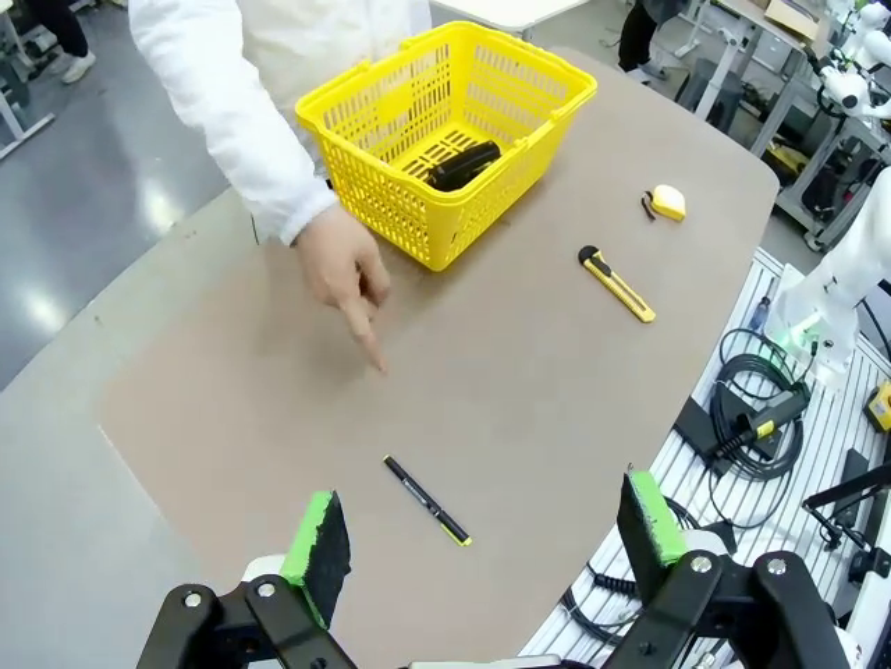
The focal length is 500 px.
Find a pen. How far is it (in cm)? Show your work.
Position in the image: (426, 502)
Endpoints: (385, 459), (467, 544)
Apparent size = √((467 − 385)² + (544 − 459)²) = 118 px
True size ≈ 13.1 cm
Distance from the camera = focal length × true size ÷ apparent size = 500 × 13.1 ÷ 118 = 55.5 cm
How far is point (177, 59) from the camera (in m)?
0.452
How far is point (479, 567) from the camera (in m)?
0.507
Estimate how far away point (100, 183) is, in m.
1.921
